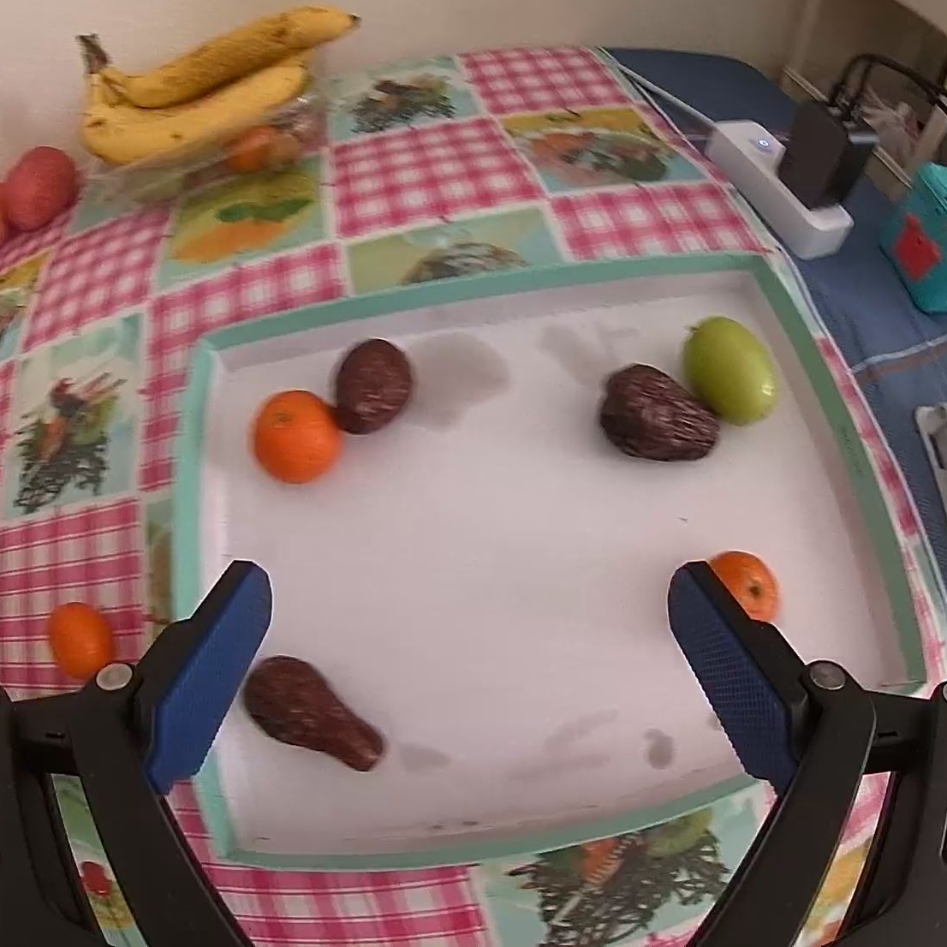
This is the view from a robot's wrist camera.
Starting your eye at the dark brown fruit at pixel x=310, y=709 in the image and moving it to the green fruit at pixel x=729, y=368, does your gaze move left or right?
right
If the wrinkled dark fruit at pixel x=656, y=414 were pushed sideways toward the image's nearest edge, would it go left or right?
right
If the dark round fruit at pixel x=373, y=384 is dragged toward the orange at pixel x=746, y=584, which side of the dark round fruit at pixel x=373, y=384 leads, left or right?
right
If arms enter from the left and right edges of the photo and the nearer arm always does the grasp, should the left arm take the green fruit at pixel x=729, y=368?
no
